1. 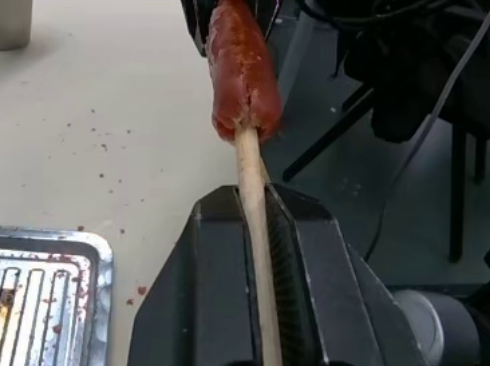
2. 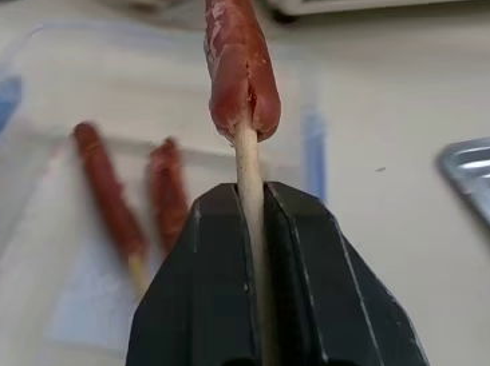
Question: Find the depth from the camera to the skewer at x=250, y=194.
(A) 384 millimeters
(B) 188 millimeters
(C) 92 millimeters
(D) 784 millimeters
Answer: (C)

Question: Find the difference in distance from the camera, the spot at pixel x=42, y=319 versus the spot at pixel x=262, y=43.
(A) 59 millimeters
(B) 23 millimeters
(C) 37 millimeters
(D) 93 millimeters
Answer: (A)

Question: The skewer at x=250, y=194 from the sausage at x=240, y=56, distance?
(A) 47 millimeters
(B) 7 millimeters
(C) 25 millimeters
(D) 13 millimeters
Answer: (A)

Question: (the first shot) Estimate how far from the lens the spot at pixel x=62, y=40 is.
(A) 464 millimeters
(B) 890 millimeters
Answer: (A)

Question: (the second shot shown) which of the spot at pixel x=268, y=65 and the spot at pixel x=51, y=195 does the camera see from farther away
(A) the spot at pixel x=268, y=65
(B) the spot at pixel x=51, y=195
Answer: (B)

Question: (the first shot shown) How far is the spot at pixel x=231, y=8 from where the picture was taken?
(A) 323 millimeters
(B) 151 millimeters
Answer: (B)

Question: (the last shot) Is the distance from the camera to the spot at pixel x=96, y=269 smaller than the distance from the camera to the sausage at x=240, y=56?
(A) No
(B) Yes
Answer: (A)

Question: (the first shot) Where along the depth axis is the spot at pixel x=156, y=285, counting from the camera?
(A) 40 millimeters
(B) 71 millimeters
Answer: (B)

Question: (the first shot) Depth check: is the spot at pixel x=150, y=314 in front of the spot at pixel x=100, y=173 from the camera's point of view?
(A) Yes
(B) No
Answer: (A)

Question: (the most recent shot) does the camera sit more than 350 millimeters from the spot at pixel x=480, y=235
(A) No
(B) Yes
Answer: (A)

